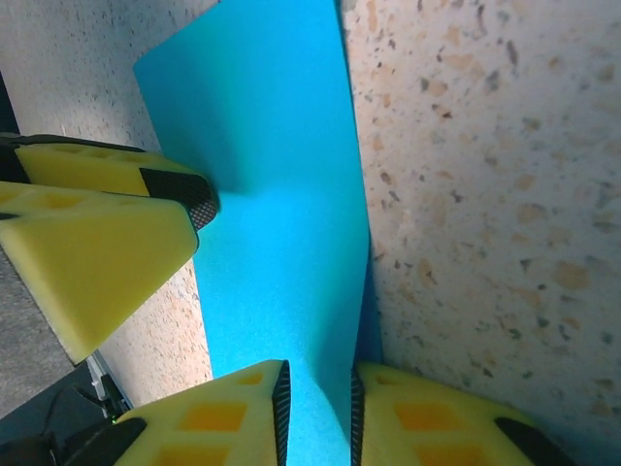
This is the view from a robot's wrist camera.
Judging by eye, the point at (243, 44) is 9 cm from the camera.
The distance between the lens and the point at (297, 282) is 10 cm.
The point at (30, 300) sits 8 cm from the camera.
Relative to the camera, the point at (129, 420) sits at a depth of 6 cm.
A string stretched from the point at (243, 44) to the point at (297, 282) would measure 6 cm.
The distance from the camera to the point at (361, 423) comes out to 7 cm.
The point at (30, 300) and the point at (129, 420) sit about 4 cm from each other.
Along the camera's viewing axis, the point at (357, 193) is 8 cm out.
